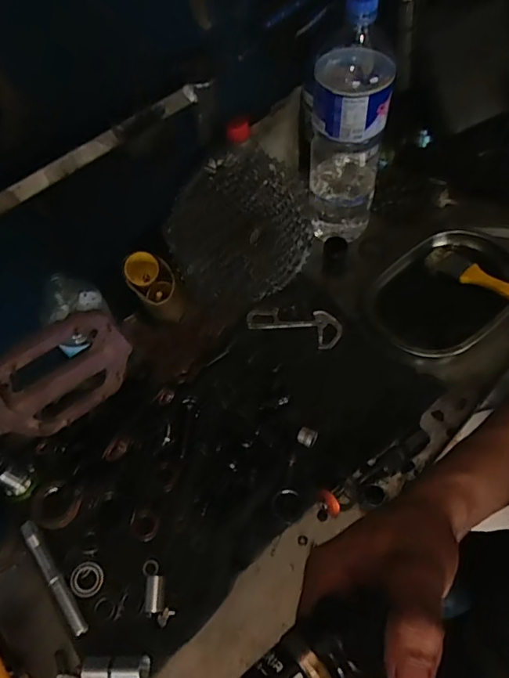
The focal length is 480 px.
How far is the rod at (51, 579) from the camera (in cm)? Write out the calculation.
Opposite edges: (24, 523), (83, 634)
Physical size ≈ 13.1 cm
Apparent size = sqrt((83 - 24)^2 + (634 - 523)^2) = 126 px
Distance from the camera = focal length * physical size / apparent size = 480 * 13.1 / 126 = 49.9 cm
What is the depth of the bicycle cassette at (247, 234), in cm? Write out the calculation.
Opposite edges: (245, 144), (245, 303)
Physical size ≈ 20.3 cm
Apparent size = 303 - 144 = 159 px
Distance from the camera = focal length * physical size / apparent size = 480 * 20.3 / 159 = 61.3 cm
